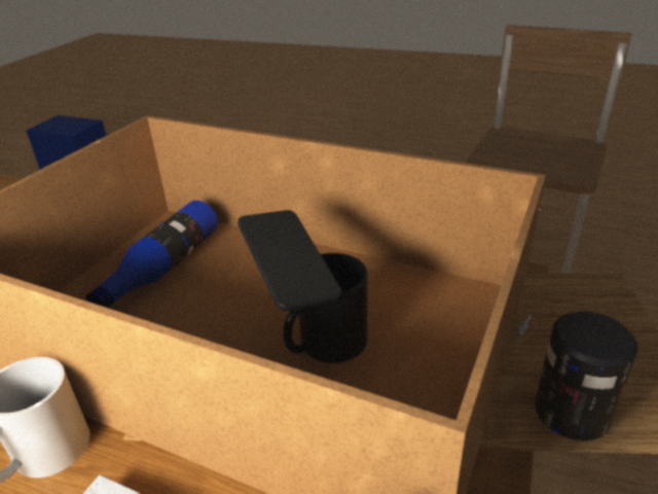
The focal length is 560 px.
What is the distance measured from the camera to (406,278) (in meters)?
0.780

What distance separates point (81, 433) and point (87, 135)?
1993 mm

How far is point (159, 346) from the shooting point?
466 mm

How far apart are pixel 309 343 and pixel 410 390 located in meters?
0.124

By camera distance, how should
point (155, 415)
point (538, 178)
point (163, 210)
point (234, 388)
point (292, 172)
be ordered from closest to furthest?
point (234, 388), point (155, 415), point (538, 178), point (292, 172), point (163, 210)

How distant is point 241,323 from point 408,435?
0.367 m

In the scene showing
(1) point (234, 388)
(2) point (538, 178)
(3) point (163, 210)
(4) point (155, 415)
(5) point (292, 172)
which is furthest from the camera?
(3) point (163, 210)

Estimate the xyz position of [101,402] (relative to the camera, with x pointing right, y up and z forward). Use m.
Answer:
(-0.231, -0.158, 0.569)

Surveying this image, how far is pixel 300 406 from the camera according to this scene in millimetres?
425

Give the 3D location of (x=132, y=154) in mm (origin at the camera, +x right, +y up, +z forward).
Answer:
(-303, 142, 861)

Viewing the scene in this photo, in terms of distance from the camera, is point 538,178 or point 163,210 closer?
point 538,178

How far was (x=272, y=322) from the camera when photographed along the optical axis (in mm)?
713

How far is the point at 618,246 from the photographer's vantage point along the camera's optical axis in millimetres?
2335

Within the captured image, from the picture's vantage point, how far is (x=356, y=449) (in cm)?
42.3

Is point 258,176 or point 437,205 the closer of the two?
point 437,205

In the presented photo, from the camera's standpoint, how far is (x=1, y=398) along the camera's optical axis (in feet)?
1.786

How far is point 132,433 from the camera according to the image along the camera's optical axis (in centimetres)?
57.6

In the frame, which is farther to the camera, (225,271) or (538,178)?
(225,271)

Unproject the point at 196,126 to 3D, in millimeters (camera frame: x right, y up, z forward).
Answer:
(-199, 182, 841)

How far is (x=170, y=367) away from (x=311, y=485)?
0.157m

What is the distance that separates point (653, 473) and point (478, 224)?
3.822ft

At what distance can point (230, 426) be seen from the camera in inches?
19.08

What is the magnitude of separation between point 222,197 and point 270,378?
1.710ft
